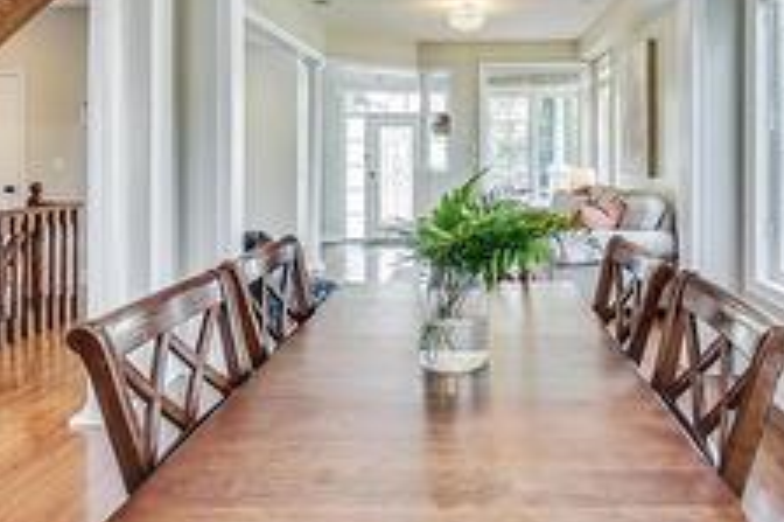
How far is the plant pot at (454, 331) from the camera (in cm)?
186.1
